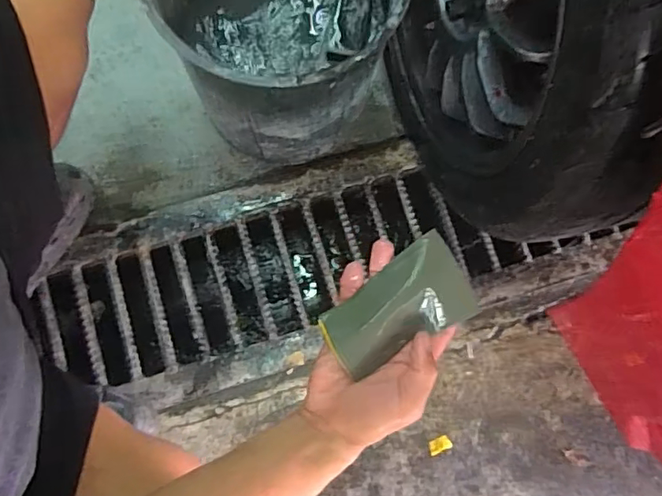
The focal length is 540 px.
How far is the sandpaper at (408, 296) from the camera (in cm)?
43.1
